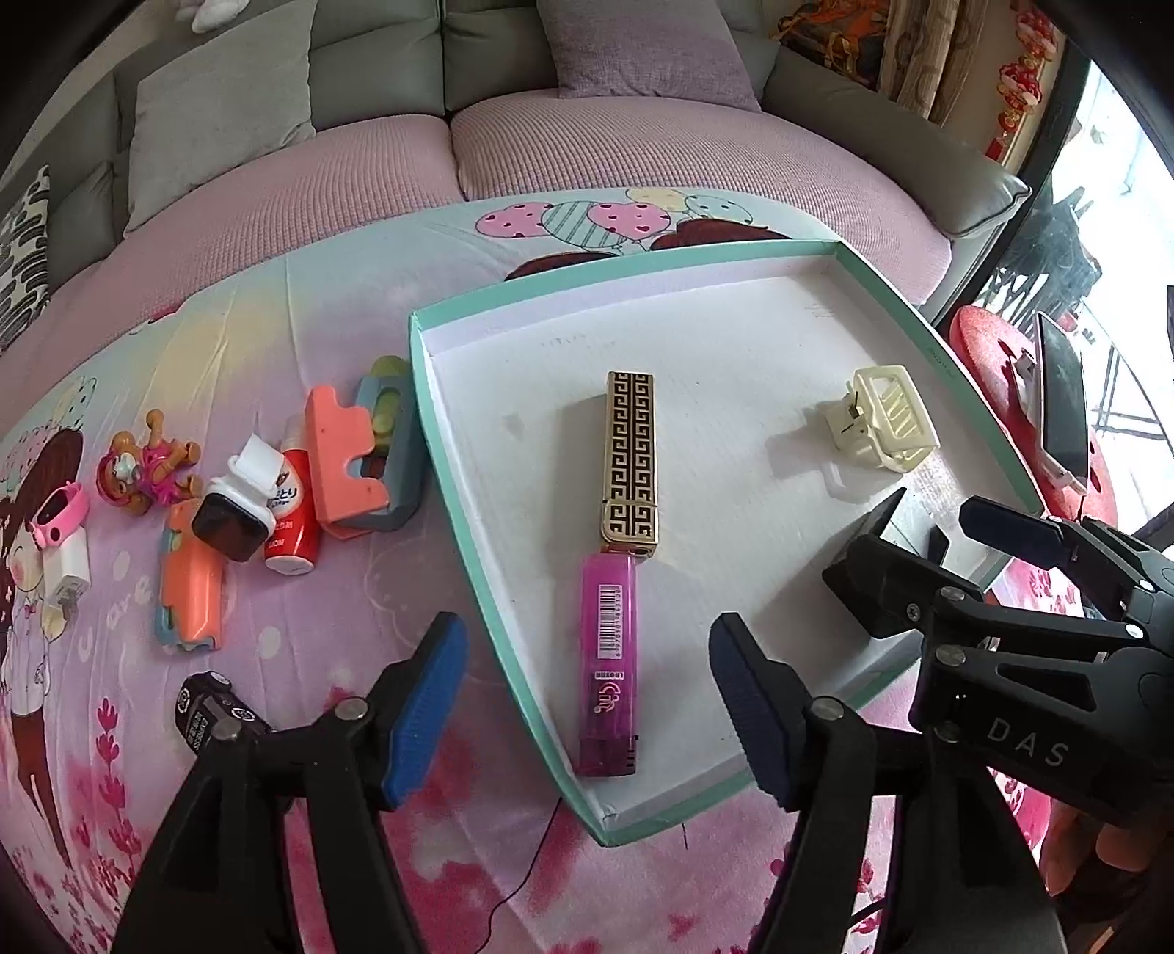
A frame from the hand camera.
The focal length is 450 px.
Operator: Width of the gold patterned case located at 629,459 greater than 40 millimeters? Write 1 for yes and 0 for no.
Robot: 0
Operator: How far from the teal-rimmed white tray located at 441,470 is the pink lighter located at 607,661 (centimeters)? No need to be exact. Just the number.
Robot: 9
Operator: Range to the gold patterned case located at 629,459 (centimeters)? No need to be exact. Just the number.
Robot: 17
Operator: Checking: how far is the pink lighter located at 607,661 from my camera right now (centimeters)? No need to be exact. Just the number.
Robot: 15
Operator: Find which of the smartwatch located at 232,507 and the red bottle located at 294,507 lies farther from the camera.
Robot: red bottle
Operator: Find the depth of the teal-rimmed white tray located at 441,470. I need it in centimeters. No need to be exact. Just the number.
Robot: 15
